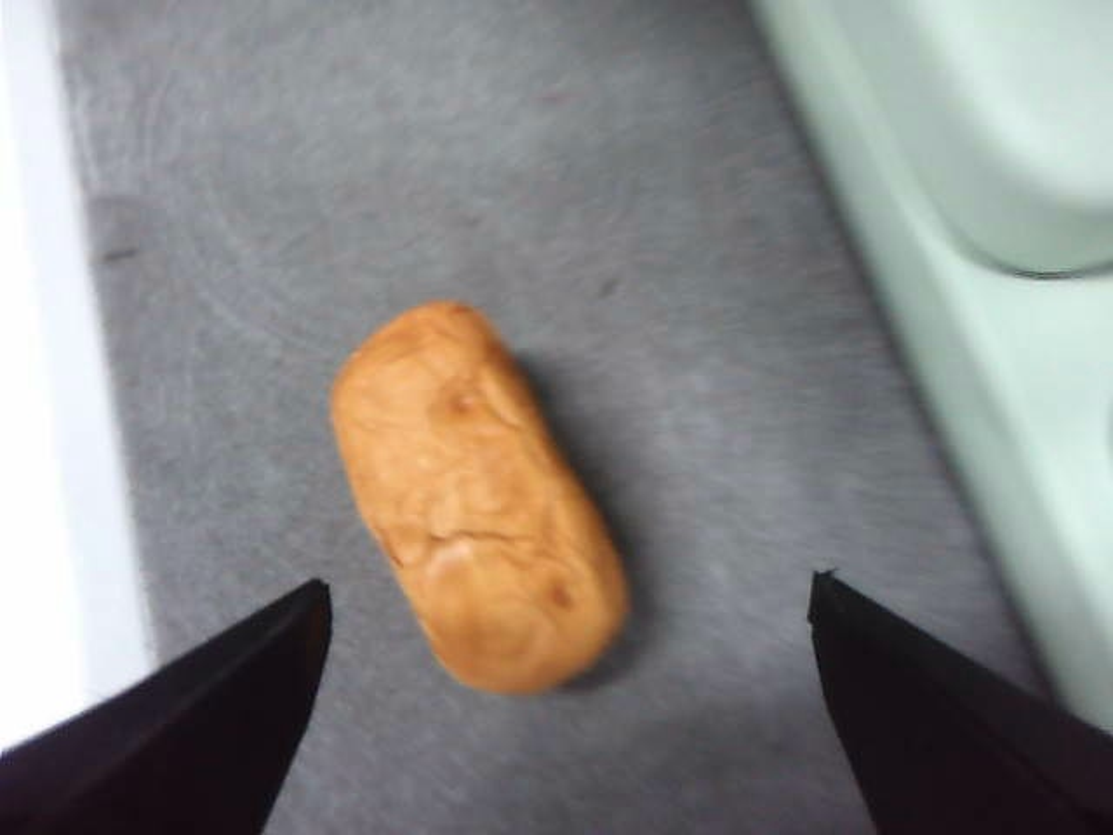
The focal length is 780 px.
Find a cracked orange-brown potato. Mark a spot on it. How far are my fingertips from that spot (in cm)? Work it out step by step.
Where the fingertips would meet: pixel (576, 603), depth ≈ 12.3 cm
Cracked orange-brown potato: pixel (479, 496), depth ≈ 16.6 cm
Forward = object depth - fingertip depth = 16.6 - 12.3 = 4.3 cm
Right of the fingertips ≈ -2.0 cm
Down from the fingertips ≈ -1.2 cm
Distance = √(forward² + right² + down²) = √(4.3² + (-2.0)² + (-1.2)²) = 4.9 cm
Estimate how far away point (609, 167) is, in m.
0.247
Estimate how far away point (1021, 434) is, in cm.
17.0
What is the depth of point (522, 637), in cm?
16.6
